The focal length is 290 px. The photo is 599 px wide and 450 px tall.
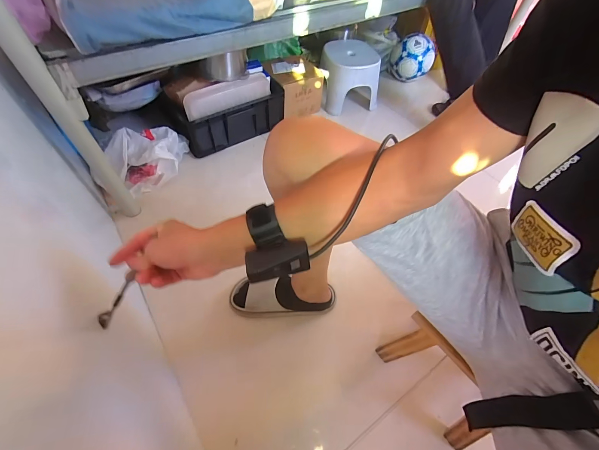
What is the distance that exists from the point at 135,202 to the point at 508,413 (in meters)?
1.00

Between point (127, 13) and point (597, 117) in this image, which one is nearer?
point (597, 117)

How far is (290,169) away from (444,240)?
0.750 feet

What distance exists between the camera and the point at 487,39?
1.34 m

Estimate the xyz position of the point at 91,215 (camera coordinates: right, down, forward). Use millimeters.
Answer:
(-604, -27, 844)

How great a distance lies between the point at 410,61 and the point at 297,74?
1.911 ft

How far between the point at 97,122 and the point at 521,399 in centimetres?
146.8

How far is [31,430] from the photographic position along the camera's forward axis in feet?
1.71

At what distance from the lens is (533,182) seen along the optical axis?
24.8cm

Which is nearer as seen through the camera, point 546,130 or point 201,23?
point 546,130

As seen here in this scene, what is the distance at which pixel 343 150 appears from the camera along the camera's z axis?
1.285 ft

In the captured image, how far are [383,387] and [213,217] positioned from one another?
2.361 ft

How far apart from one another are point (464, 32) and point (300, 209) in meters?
1.18

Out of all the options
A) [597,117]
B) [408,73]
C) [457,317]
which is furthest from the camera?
[408,73]

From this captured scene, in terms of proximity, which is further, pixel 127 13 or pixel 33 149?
pixel 33 149

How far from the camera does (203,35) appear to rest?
0.69m

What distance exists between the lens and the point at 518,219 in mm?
271

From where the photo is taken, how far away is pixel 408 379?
0.67 metres

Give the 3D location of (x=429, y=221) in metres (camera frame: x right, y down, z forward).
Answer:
(0.176, -0.004, 0.395)

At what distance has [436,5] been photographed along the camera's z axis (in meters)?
1.04

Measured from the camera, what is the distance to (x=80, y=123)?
681 millimetres

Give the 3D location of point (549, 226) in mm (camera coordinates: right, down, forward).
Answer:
(205, 1, 238)

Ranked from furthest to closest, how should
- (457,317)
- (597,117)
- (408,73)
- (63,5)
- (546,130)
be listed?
1. (408,73)
2. (63,5)
3. (457,317)
4. (546,130)
5. (597,117)
